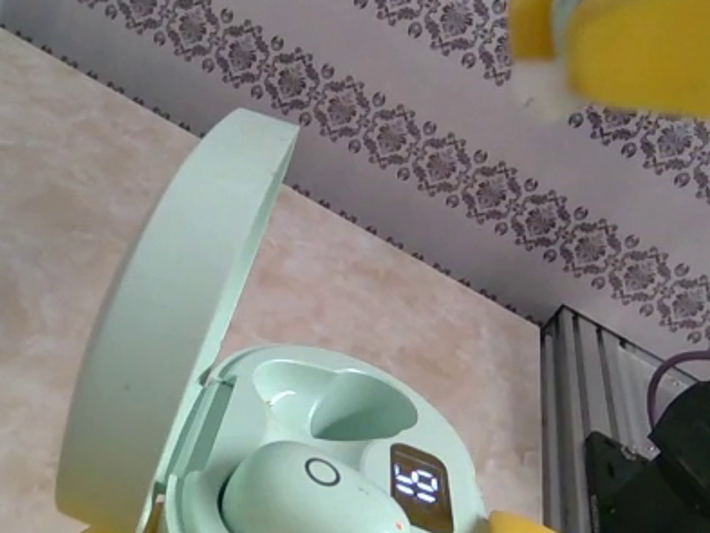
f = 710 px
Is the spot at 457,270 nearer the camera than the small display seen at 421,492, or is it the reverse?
The small display seen at 421,492
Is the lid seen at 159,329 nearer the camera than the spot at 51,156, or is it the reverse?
The lid seen at 159,329
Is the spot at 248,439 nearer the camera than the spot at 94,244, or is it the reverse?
The spot at 248,439
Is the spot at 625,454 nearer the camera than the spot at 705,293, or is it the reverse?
The spot at 625,454
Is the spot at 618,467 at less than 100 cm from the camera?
Yes
